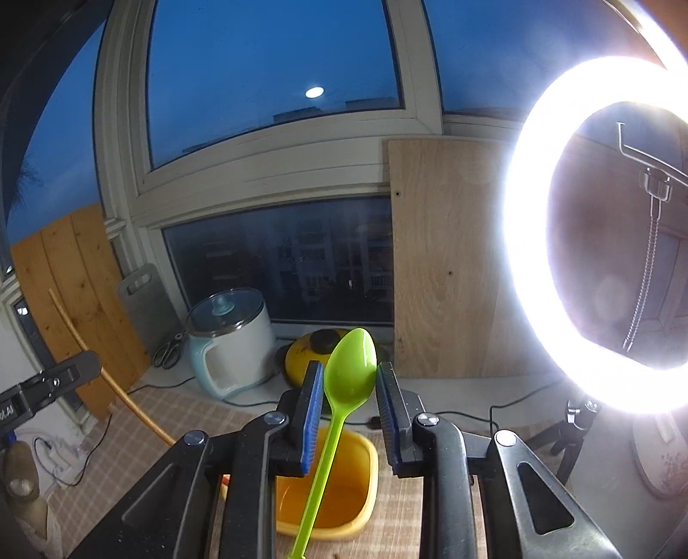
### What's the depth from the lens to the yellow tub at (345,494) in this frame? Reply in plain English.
The depth is 28.5 centimeters.

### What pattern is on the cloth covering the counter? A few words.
Checked, with pale lines

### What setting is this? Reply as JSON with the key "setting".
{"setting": "indoor countertop by a window"}

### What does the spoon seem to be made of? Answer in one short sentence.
The spoon seems to be made of plastic.

